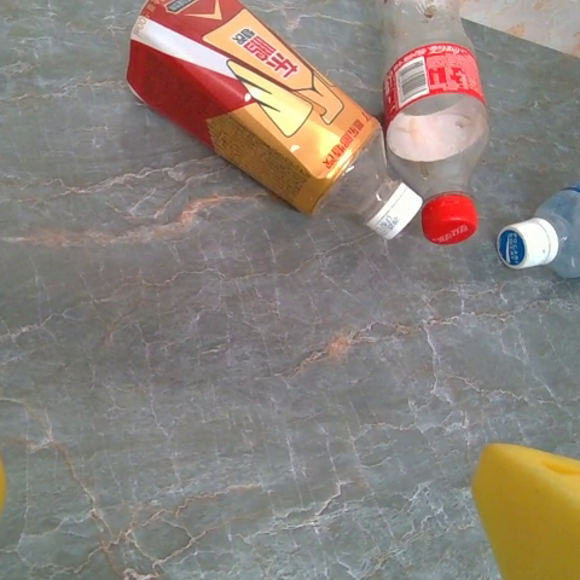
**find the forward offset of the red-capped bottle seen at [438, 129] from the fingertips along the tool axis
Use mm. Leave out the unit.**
241

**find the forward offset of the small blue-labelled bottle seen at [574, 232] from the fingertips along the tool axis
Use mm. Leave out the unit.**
220

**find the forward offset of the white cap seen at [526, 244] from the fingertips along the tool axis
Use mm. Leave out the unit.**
216

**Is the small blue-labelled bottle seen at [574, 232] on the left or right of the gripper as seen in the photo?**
right

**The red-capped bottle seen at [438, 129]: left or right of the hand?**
right

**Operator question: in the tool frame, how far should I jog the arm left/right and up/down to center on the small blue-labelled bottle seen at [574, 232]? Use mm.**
right by 213; down by 25

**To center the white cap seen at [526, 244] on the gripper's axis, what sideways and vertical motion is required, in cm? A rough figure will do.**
right by 18; down by 3

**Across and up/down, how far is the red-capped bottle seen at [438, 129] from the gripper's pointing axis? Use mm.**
right by 123; up by 34

